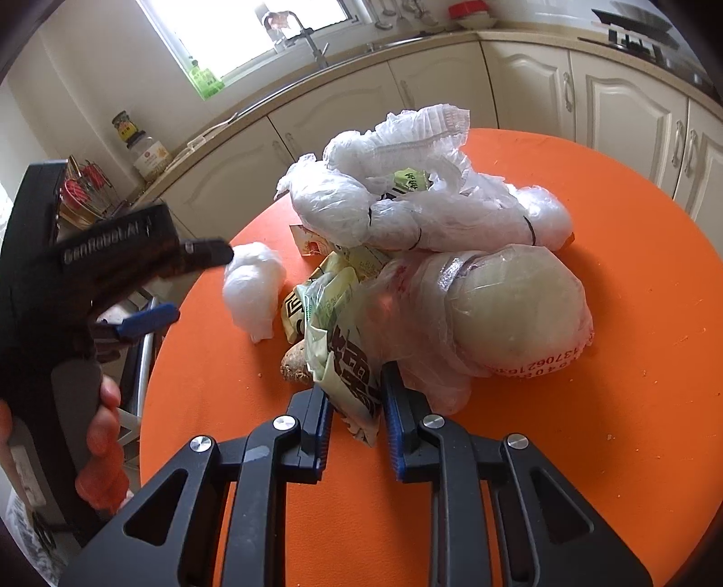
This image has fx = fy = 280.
Comparing pixel (184, 395) and pixel (393, 386), the more distant object is pixel (184, 395).
In this image, the depth of pixel (558, 143) is roughly 7.4in.
From the viewpoint of this photo, pixel (574, 341) is 2.8in away.
The z-distance from the camera to pixel (231, 298) is 6.3in.
In this image, the depth of pixel (349, 355) is roughly 3.7in.
The z-distance from the camera to pixel (526, 197) is 4.4in.
